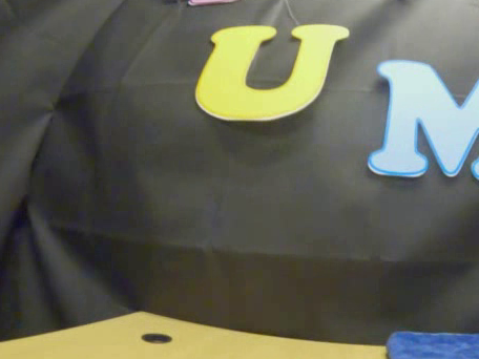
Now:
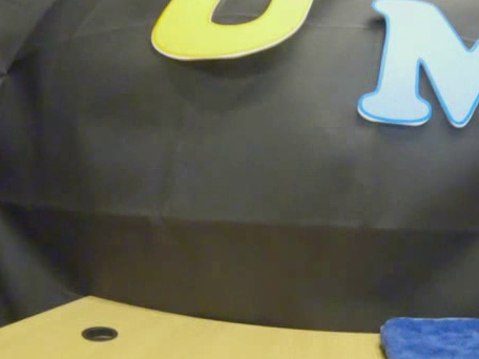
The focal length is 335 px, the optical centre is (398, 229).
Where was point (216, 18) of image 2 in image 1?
[249, 81]
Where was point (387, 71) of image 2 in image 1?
[391, 131]
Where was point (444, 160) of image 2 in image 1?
[440, 204]
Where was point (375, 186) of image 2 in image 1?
[384, 226]
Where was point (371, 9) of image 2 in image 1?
[376, 73]
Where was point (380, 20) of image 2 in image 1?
[385, 83]
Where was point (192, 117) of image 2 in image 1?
[235, 168]
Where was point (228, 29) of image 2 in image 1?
[260, 93]
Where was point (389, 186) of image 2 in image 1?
[395, 226]
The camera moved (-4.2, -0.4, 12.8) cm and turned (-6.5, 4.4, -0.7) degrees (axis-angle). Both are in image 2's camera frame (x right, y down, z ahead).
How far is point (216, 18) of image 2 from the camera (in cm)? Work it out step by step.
Same point in image 1: (249, 81)
Lens distortion: too large to triangulate
Depth ≈ 43.8 cm
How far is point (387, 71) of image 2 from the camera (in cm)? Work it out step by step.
Same point in image 1: (391, 131)
Lens distortion: too large to triangulate
Depth ≈ 51.8 cm
